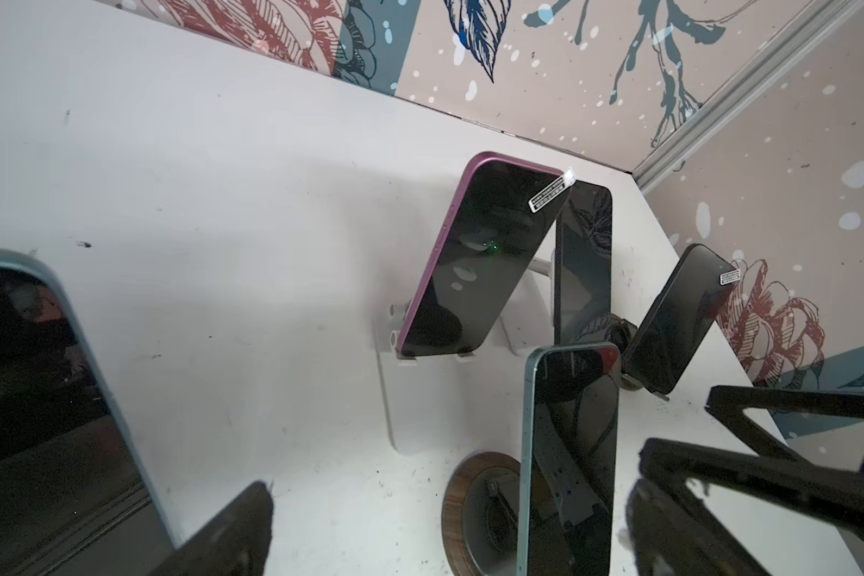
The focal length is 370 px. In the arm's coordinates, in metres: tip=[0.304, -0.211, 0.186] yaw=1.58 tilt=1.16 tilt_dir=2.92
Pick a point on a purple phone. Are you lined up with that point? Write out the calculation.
Purple phone: pixel (509, 198)
Where the gripper would land, going straight down: (309, 546)
Gap right in the image: about 0.046 m
Gap up in the image: about 0.142 m
Image right, in the arm's axes = (cos(yaw), sin(yaw)) = (cos(1.58), sin(1.58)) = (-0.009, 1.000)
Image up, in the arm's axes = (-sin(yaw), cos(yaw)) = (-1.000, -0.009)
Move = gap right * image right + gap up * image up = 0.046 * (-0.009, 1.000) + 0.142 * (-1.000, -0.009) = (-0.142, 0.045) m
Target = tip + move = (0.304, -0.211) + (-0.142, 0.045) = (0.162, -0.166) m
Distance to move = sqrt((-0.142)^2 + 0.045^2) = 0.149 m
Lined up (within 0.02 m)? 0.149 >= 0.02, so no
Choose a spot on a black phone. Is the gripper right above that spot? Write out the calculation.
Black phone: pixel (690, 300)
Where the gripper would land, going straight down: (309, 546)
Gap right in the image: about 0.325 m
Gap up in the image: about 0.198 m
Image right, in the arm's axes = (cos(yaw), sin(yaw)) = (cos(1.58), sin(1.58)) = (-0.009, 1.000)
Image up, in the arm's axes = (-sin(yaw), cos(yaw)) = (-1.000, -0.009)
Move = gap right * image right + gap up * image up = 0.325 * (-0.009, 1.000) + 0.198 * (-1.000, -0.009) = (-0.201, 0.323) m
Target = tip + move = (0.304, -0.211) + (-0.201, 0.323) = (0.103, 0.112) m
Distance to move = sqrt((-0.201)^2 + 0.323^2) = 0.380 m
Lined up (within 0.02 m)? 0.380 >= 0.02, so no
